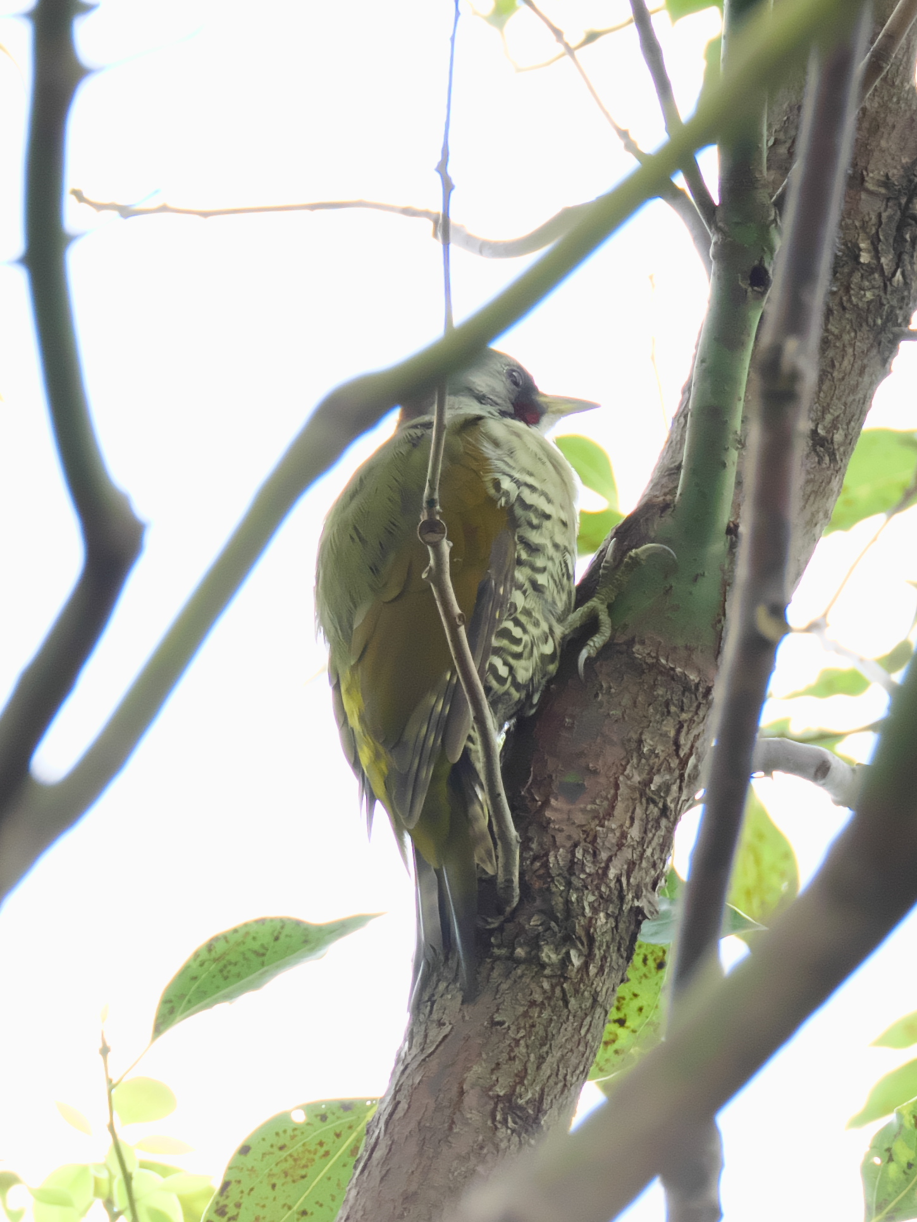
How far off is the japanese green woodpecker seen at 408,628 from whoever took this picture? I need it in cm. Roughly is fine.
69 cm
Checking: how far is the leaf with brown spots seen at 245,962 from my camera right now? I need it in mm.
619 mm
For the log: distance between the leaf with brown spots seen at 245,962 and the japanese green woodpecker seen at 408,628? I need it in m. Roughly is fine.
0.15 m
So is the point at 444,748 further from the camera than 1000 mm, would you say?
no
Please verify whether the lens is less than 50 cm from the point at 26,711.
yes
